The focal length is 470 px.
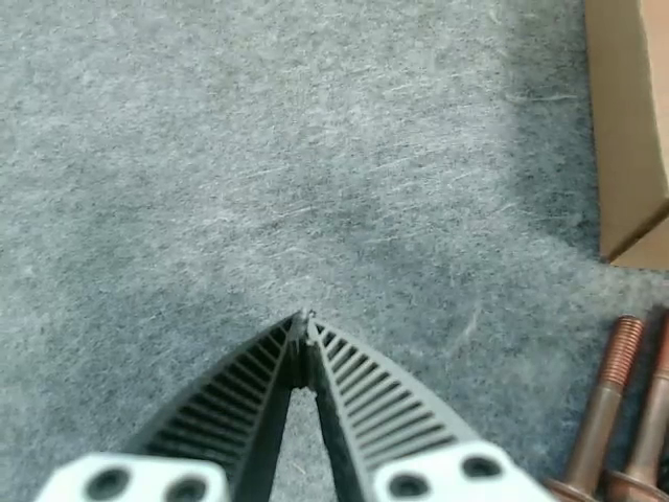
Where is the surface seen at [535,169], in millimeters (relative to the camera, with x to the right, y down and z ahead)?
(87, -35, 205)

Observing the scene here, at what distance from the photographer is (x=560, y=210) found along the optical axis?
0.644 feet

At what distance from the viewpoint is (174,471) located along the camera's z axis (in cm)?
7.3

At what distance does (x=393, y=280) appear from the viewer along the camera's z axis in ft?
0.64

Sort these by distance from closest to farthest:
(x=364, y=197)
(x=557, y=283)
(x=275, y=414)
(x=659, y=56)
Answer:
(x=275, y=414) < (x=659, y=56) < (x=557, y=283) < (x=364, y=197)

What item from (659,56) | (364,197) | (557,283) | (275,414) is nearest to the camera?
(275,414)

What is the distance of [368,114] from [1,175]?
19.2cm

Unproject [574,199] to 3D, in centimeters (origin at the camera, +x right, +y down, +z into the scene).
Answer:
(10.0, -2.1, 19.7)

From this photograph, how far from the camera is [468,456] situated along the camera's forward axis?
77mm

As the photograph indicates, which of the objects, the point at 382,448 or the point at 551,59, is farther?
the point at 551,59

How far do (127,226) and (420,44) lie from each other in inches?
6.70

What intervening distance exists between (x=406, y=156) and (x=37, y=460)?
0.20 metres

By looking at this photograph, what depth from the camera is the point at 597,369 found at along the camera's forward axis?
17.1cm

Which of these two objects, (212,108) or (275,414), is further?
(212,108)

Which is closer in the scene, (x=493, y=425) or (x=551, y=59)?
(x=493, y=425)

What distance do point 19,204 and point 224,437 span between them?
210 millimetres

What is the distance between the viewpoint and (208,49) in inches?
10.18

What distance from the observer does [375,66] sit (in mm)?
239

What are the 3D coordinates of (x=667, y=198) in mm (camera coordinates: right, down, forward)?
(99, -15, 140)

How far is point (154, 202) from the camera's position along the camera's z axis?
22.5 centimetres

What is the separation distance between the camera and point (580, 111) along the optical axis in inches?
8.40

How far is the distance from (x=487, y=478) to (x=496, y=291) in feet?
0.40

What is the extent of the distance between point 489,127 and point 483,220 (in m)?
0.05
